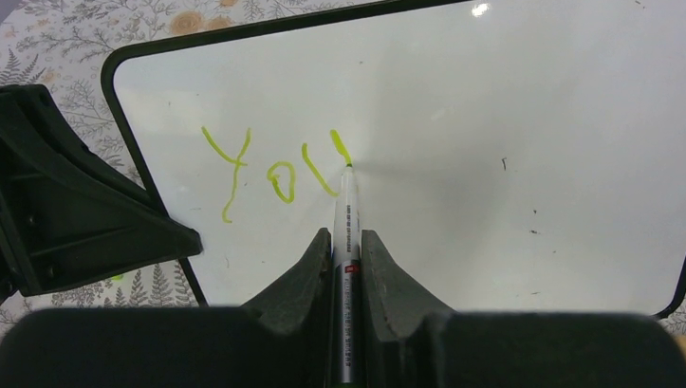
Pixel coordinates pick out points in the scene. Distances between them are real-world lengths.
### Could you work out the distance between the spot at 394,212 and the spot at 143,136?
roughly 13.8 centimetres

### distance camera the spot at 440,290
roughly 24.7 centimetres

### What's the length of the vector from the spot at 276,129 to the spot at 39,251?
roughly 13.6 centimetres

### Tell me how far into the scene the spot at 394,212 sits, measured from the camera.
roughly 22.2 centimetres

### Checking: how far is the spot at 276,129 from my camera right now?
roughly 20.0 centimetres

